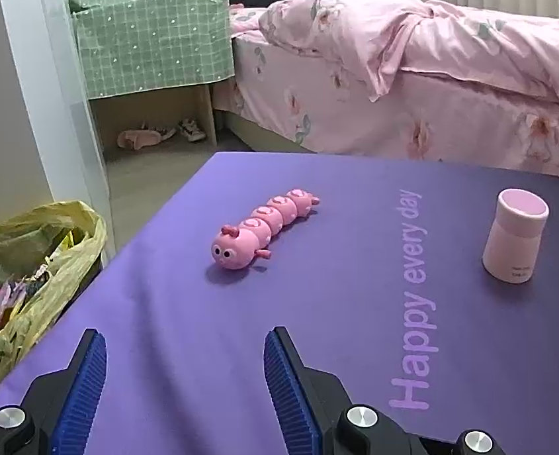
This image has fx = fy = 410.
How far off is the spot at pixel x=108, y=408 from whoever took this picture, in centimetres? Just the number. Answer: 23.2
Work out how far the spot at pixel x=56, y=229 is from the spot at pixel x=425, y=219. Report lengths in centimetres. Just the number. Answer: 42.8
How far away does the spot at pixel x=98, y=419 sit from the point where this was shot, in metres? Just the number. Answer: 0.224
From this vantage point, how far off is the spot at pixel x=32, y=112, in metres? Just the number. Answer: 0.411
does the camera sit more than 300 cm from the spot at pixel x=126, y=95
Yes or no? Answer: No
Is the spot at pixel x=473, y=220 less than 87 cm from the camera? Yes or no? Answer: Yes
